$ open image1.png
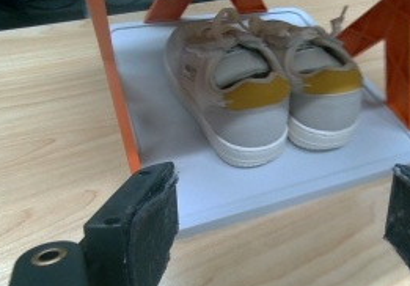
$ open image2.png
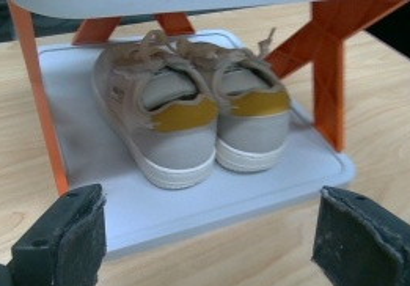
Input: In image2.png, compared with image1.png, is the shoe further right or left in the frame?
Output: left
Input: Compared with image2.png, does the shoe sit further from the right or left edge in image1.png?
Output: left
